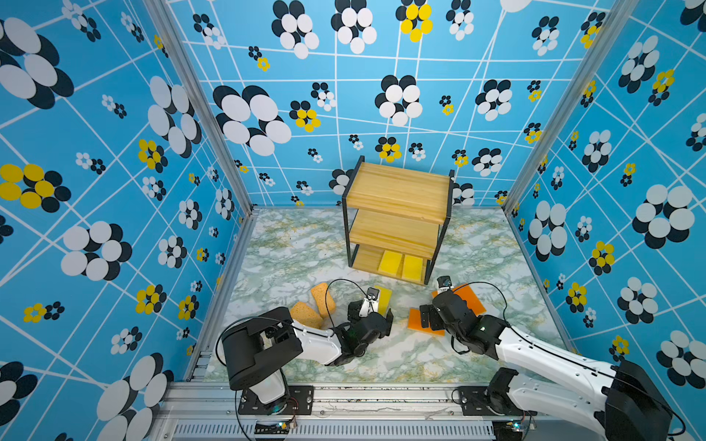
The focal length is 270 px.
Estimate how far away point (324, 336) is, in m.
0.58
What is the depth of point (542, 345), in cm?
51.7
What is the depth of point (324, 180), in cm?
117.0
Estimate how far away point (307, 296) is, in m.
0.96
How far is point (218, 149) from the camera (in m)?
1.00
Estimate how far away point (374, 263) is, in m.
1.03
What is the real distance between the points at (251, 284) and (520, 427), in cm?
92.4
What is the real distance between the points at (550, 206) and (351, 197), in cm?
75.8
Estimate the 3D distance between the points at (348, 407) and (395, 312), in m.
0.31
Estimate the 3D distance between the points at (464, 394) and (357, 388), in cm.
30.3
